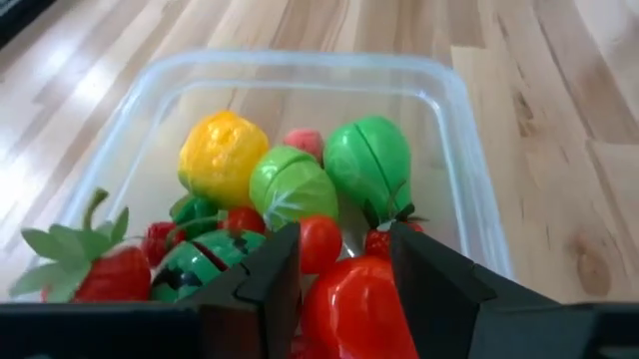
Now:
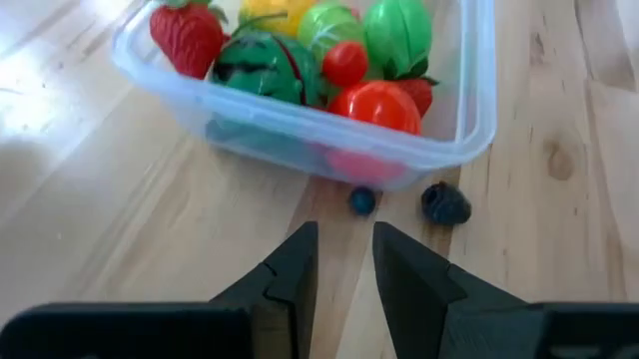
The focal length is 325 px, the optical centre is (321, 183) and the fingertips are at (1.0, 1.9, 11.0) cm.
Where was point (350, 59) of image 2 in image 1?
[322, 239]
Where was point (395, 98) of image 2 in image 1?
[384, 278]
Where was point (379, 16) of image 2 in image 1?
[343, 150]
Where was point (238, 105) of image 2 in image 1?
out of view
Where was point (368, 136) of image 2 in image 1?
out of view
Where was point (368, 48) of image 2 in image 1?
[339, 188]
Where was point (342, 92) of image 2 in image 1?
[318, 285]
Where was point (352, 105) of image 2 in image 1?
[334, 307]
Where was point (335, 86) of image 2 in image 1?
[308, 275]
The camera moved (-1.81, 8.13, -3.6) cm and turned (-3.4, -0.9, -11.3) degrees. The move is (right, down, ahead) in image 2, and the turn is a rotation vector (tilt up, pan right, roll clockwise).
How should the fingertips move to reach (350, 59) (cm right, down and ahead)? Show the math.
Same point in image 1: (322, 239)
Lens distortion: small
Corrected for the turn = (322, 239) rotated by (3.4, 0.9, 11.3) degrees = (318, 219)
Parallax in y = 219 - 59 = 160 px
Pixels from centre = 219 - 183 = 36 px
Depth = (focal length · move down - pixels from centre · move ahead) / parallax = (325 · 8.13 - 36 · (-3.6)) / 160 = (2642.25 - (-129.6)) / 160 = 2771.85 / 160 = 17.3 cm
Right of the camera = (x - centre x) · depth / focal length = (350 - 321) · 17.3 / 325 = 1.5 cm
Down from the camera = (y - centre y) · depth / focal length = (59 - 183) · 17.3 / 325 = -6.6 cm
Offset = (right, down, depth) - fingertips = (1.5, -6.6, 17.3) - (1.0, 1.9, 11.0) = (0.5, -8.5, 6.3) cm
Is that point where the fingertips would close? no
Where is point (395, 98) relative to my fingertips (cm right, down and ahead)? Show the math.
Same point in image 1: (384, 278)
Lens distortion: small
Corrected for the turn = (384, 278) rotated by (3.4, 0.9, 11.3) degrees = (370, 269)
Parallax in y = 269 - 98 = 171 px
Pixels from centre = 269 - 183 = 86 px
Depth = (focal length · move down - pixels from centre · move ahead) / parallax = (325 · 8.13 - 86 · (-3.6)) / 171 = (2642.25 - (-309.6)) / 171 = 2951.85 / 171 = 17.3 cm
Right of the camera = (x - centre x) · depth / focal length = (395 - 321) · 17.3 / 325 = 3.9 cm
Down from the camera = (y - centre y) · depth / focal length = (98 - 183) · 17.3 / 325 = -4.5 cm
Offset = (right, down, depth) - fingertips = (3.9, -4.5, 17.3) - (1.0, 1.9, 11.0) = (2.9, -6.4, 6.3) cm
Is that point where the fingertips would close? no
